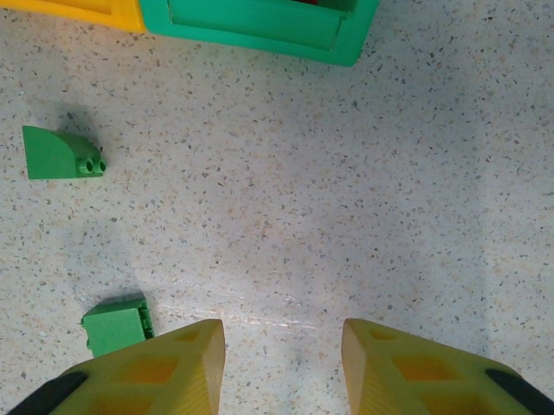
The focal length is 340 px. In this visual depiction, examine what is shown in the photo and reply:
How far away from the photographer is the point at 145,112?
0.22 m

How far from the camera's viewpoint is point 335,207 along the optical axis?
233 millimetres

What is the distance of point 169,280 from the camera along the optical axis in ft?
0.78

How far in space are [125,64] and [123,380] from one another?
21.4cm

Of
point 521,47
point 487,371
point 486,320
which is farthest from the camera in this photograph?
point 486,320

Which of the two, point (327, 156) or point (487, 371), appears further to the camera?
point (327, 156)

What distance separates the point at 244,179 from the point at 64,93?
0.13 meters

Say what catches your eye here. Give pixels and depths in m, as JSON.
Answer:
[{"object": "bare counter", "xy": [363, 190], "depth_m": 0.232}]

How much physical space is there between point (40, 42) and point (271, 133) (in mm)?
161

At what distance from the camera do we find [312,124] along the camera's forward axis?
0.741 feet

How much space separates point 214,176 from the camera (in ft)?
0.75

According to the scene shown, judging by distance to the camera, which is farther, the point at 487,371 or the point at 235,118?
the point at 235,118

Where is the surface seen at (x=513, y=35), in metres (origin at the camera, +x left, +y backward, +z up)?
(-0.154, -0.219, 0.115)

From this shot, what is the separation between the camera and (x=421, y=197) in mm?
233

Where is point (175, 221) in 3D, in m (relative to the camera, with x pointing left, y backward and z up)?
(0.071, -0.234, -0.007)

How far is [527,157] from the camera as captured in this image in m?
0.23

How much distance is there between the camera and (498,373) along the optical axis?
0.06 meters
